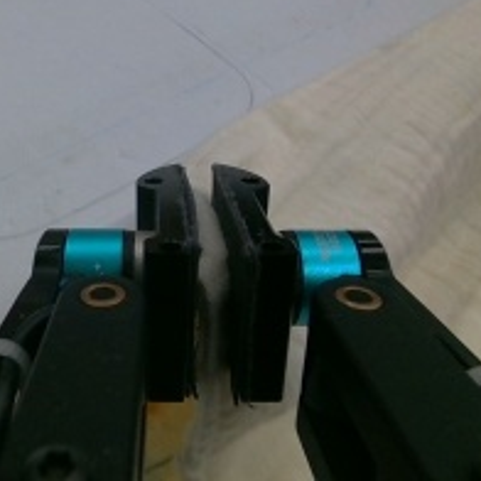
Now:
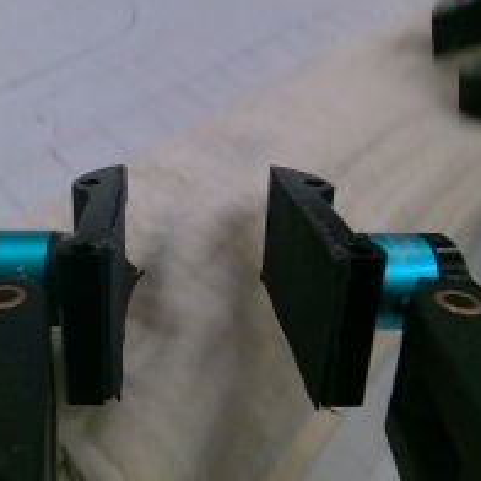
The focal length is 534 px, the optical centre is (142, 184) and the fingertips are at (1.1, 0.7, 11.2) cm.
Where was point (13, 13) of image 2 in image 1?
[137, 95]
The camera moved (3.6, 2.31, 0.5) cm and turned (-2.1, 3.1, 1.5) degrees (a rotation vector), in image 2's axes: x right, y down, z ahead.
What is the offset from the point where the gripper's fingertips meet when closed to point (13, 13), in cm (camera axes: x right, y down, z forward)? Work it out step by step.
Match in image 1: (137, 95)
Lens distortion: small
Corrected for the turn = (137, 95) rotated by (2.1, -3.1, -1.5) degrees = (105, 75)
Disparity in x = 105 - 13 = 92 px
Pixels from centre = 105 - 142 = -37 px
Depth = (focal length * move right - pixels from centre * move ahead) / disparity = (534 * 3.6 - (-37) * 0.5) / 92 = (1922.4 - (-18.5)) / 92 = 1940.9 / 92 = 21.1 cm
Right of the camera = (x - centre x) * depth / focal length = (13 - 142) * 21.1 / 534 = -5.1 cm
Down from the camera = (y - centre y) * depth / focal length = (13 - 184) * 21.1 / 534 = -6.8 cm
Offset = (right, down, depth) - fingertips = (-5.1, -6.8, 21.1) - (1.1, 0.7, 11.2) = (-6.2, -7.5, 9.9) cm
Between the fingers? no
